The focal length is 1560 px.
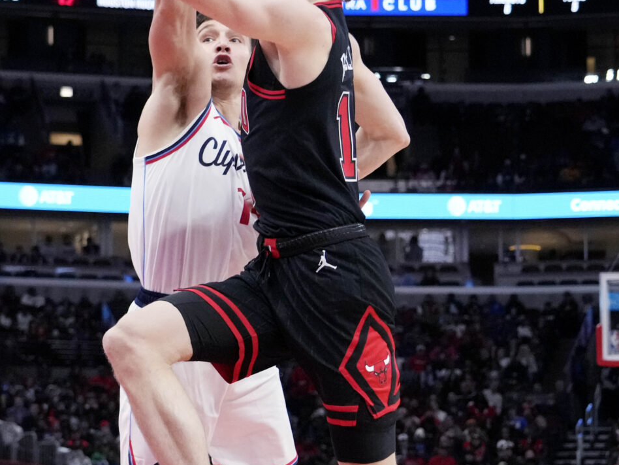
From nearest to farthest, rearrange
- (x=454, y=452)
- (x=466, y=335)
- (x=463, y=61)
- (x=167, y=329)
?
(x=167, y=329) < (x=454, y=452) < (x=466, y=335) < (x=463, y=61)

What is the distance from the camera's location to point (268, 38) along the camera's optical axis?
14.7ft

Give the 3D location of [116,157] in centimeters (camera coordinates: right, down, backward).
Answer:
(-488, -189, -3954)

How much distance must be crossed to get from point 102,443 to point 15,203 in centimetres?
883

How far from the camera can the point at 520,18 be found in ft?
128

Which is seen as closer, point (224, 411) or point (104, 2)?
point (224, 411)

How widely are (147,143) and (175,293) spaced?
0.85 m

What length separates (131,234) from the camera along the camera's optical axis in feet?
17.9

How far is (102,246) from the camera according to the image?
40.2 m

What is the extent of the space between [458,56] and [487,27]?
5.55 ft

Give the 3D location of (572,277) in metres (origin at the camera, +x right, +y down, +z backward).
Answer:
(6.42, 1.10, -38.17)

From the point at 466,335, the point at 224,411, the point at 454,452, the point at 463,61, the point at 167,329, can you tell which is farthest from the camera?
the point at 463,61

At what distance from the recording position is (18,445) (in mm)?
28976

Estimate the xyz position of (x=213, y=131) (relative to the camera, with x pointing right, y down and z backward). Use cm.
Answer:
(-33, -35, -539)

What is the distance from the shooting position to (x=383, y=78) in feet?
124

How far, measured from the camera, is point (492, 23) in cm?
3970

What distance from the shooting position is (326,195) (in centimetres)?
465

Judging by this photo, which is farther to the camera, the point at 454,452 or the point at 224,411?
the point at 454,452

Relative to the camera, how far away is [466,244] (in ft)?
133

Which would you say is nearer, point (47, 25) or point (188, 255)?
point (188, 255)

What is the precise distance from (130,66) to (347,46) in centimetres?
3644

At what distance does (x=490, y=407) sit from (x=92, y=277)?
10.8 meters

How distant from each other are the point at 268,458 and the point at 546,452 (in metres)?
25.8
